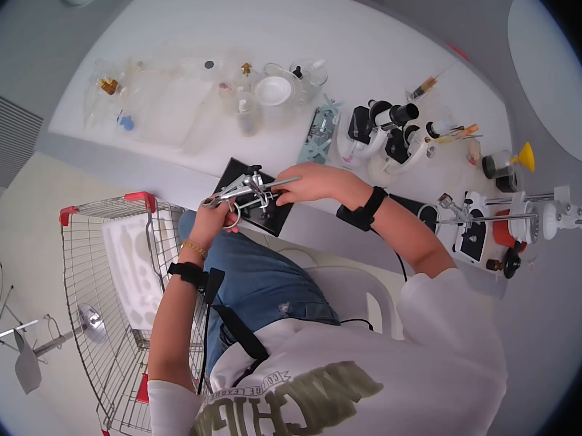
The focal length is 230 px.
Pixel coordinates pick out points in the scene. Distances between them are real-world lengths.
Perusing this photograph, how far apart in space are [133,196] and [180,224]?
19.5 centimetres

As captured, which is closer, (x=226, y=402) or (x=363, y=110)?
(x=226, y=402)

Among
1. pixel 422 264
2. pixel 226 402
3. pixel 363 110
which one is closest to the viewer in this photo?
pixel 226 402

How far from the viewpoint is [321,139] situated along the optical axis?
554mm

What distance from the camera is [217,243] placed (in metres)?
0.57

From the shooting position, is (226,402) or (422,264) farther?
(422,264)

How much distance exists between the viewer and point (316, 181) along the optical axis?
38.0 cm

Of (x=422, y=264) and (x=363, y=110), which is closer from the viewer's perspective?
(x=422, y=264)

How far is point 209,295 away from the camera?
1.264 ft

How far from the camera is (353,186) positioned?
1.207 feet

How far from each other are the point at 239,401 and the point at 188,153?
0.57m

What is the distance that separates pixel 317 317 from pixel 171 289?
27.3 centimetres

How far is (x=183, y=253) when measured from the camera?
14.82 inches

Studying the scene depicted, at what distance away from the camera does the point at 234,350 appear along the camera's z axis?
0.35 metres

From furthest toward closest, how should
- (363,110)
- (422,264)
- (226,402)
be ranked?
(363,110), (422,264), (226,402)

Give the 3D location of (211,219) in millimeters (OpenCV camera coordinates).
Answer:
(-150, 3, 411)

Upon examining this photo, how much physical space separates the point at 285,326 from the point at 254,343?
0.210ft

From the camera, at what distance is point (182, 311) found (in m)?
0.32

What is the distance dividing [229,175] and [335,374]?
506 millimetres

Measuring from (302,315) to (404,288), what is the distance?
0.21m

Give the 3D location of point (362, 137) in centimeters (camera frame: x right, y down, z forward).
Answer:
(17.1, -19.0, 49.1)

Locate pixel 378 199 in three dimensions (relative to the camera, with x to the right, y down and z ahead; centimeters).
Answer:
(14.7, -3.0, 35.9)

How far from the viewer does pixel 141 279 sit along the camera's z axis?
0.66m
